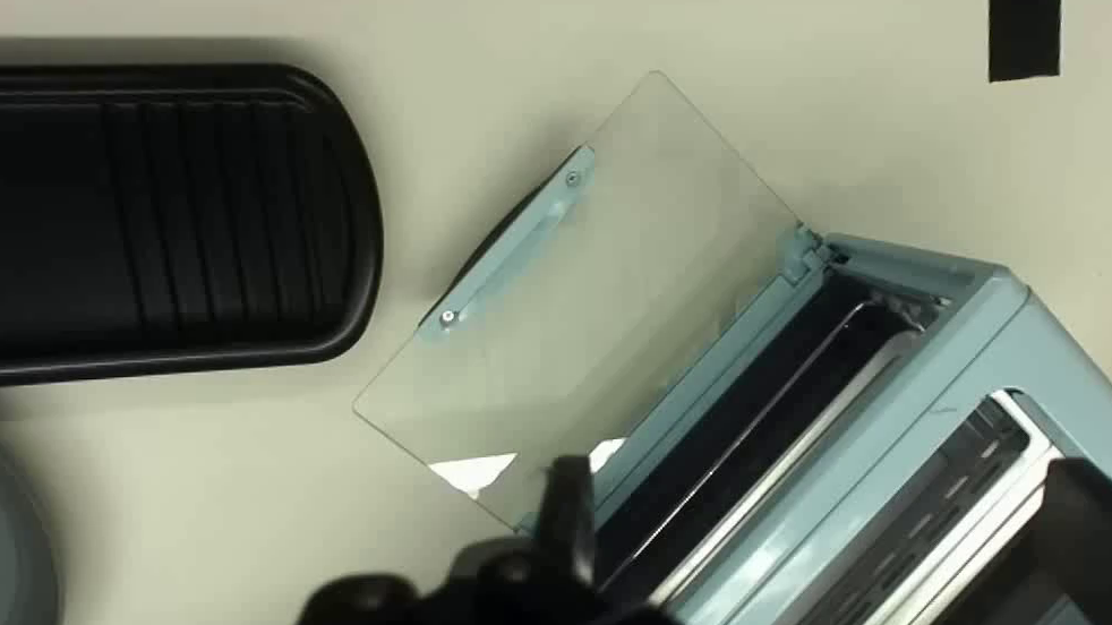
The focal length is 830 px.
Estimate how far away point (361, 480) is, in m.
0.499
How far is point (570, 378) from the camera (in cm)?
50.8
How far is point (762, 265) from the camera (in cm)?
51.6
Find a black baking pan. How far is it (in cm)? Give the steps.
Pixel: (153, 213)
Edge pixels: (151, 67), (154, 373)
Apparent size = √((154 - 151)² + (373 - 67)²) = 306 px
True size ≈ 15.3 cm
Depth = focal length × true size / apparent size = 830 × 15.3 / 306 = 41.5 cm
